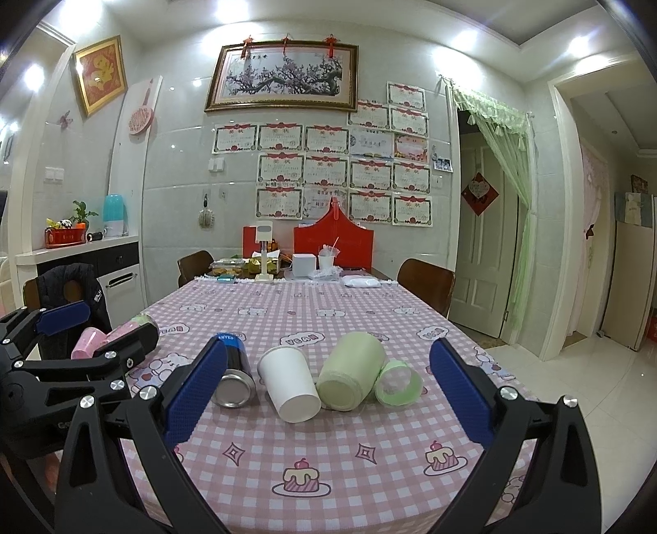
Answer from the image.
The small green cup at 398,384 and the pink checked counter at 328,460: which is further from the camera?
[A] the pink checked counter [B] the small green cup
[B] the small green cup

Depth comparison between the can at 234,376 and pixel 259,316: which is farther?
[A] pixel 259,316 [B] the can at 234,376
[A] pixel 259,316

depth of the pale green cup at 350,372
[A] 28.8 cm [B] 9.3 cm [C] 13.5 cm [D] 19.7 cm
[A] 28.8 cm

For this image, determine the depth of the white paper cup at 289,384.
[A] 27.2 cm [B] 12.8 cm
[A] 27.2 cm

Which one is deeper in the image, pixel 280,245 or pixel 453,317?
[A] pixel 280,245 [B] pixel 453,317
[B] pixel 453,317

